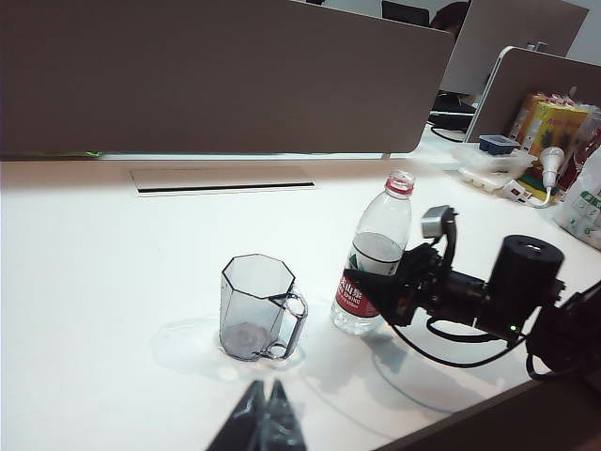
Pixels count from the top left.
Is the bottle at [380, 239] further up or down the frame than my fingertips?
Up.
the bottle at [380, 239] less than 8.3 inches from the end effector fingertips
No.
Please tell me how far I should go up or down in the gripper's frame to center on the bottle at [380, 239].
Down 6.9 inches.
